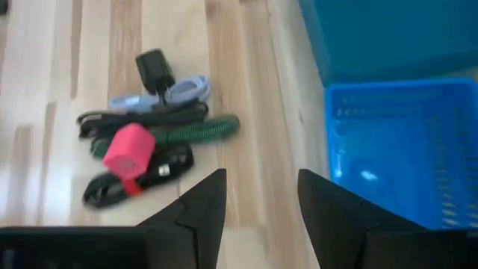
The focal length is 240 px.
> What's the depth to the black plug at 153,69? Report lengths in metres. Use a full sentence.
The distance from the camera to the black plug at 153,69 is 0.263 metres.
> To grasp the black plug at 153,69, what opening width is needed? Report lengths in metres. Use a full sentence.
To grasp the black plug at 153,69, the gripper must open about 0.033 metres.
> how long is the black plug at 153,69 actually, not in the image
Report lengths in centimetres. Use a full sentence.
The length of the black plug at 153,69 is about 5.0 centimetres.
